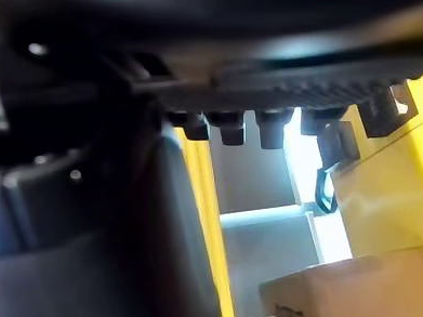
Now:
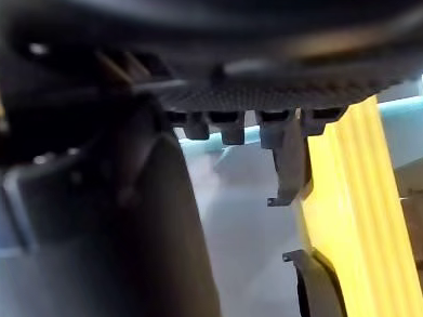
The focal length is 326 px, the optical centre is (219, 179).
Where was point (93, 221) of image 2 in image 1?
on the gripper
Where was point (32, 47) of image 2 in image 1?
on the gripper
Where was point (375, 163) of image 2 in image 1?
out of view
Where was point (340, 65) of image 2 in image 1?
on the gripper
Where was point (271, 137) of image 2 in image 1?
on the gripper
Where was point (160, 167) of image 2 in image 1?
on the gripper
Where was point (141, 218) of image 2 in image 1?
on the gripper
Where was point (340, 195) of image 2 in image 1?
out of view
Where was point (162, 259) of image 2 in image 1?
on the gripper
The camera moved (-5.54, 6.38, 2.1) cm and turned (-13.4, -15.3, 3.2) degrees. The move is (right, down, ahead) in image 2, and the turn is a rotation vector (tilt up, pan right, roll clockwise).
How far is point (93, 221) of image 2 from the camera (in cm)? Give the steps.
In image 1: it moves with the camera, so can't triangulate
Estimated depth ~ 5.6 cm
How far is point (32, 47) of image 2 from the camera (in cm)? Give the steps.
In image 1: it moves with the camera, so can't triangulate
Estimated depth ~ 5.7 cm
